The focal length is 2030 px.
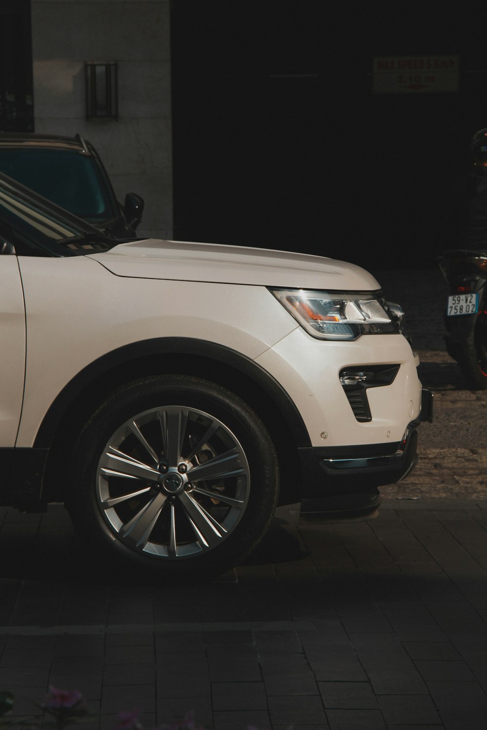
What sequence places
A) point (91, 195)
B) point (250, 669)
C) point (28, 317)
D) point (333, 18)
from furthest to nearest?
1. point (333, 18)
2. point (91, 195)
3. point (28, 317)
4. point (250, 669)

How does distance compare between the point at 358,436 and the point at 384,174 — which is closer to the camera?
the point at 358,436

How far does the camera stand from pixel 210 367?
27.2ft

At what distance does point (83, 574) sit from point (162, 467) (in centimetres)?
73

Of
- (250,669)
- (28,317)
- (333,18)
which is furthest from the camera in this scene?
(333,18)

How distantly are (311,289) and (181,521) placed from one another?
1096 mm

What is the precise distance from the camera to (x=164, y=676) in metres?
6.54

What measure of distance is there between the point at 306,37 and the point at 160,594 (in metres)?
21.8

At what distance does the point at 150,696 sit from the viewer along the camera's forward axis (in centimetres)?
625

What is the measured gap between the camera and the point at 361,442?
8.18 meters

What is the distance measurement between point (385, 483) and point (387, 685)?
201 cm

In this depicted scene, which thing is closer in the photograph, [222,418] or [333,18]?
[222,418]

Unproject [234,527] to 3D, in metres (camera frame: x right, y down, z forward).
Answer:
(-0.04, 0.66, 8.20)

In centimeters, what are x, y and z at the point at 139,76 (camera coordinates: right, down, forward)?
(-146, -405, 2845)

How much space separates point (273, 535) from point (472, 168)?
644 cm

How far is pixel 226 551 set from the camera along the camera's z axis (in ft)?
26.9

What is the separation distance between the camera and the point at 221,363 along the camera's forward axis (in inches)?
320

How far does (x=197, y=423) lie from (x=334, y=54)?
21653 millimetres

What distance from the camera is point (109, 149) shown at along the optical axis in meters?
28.8

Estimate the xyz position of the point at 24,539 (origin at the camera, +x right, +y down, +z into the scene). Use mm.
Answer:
(-1026, 821, 9527)

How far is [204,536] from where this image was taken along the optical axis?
26.9ft

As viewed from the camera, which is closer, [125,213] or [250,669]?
[250,669]

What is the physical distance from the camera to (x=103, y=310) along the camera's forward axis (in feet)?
26.2
